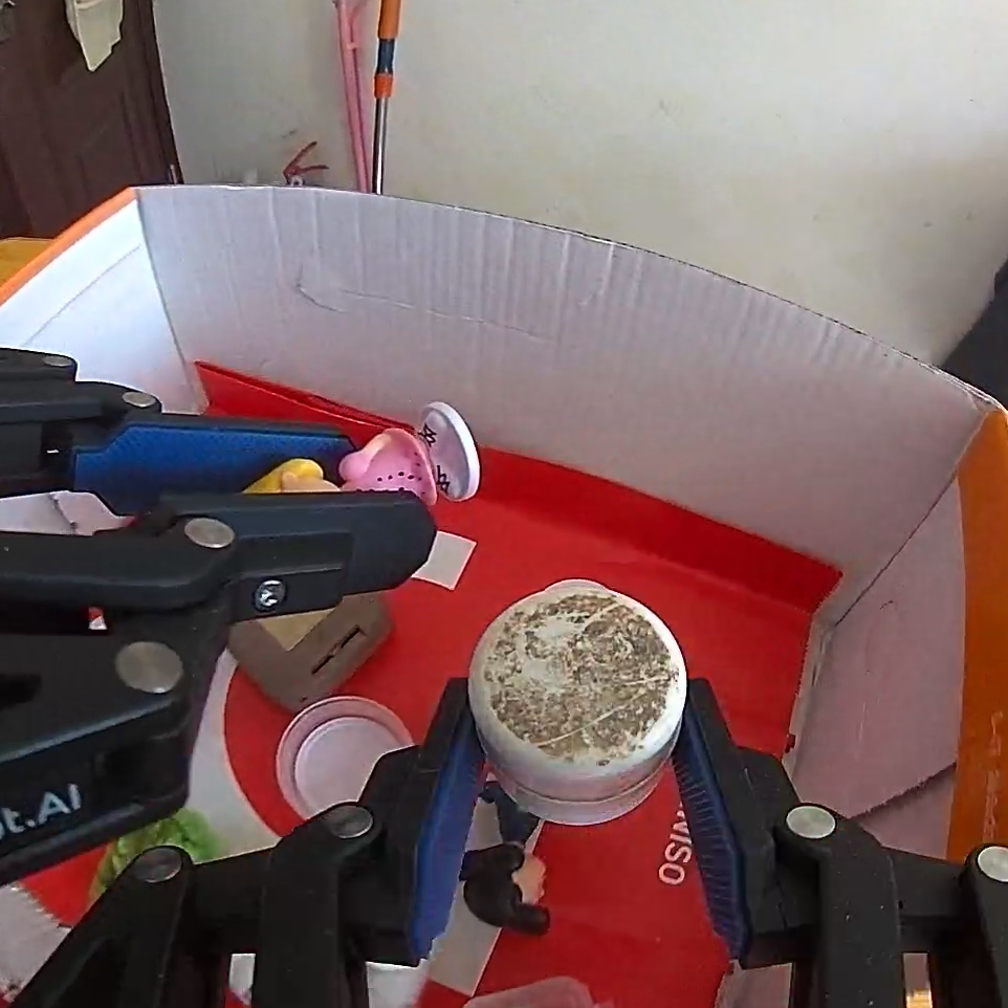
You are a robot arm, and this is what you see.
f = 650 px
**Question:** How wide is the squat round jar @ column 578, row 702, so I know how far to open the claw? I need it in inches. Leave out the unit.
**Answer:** 1.3

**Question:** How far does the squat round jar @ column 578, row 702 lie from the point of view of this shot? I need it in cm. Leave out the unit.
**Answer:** 9.5

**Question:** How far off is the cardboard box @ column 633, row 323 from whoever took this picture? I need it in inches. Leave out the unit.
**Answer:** 6.4

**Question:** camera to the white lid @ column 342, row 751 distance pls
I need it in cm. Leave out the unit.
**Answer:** 17.5

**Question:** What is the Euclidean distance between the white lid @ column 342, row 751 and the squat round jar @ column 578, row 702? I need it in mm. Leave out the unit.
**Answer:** 113

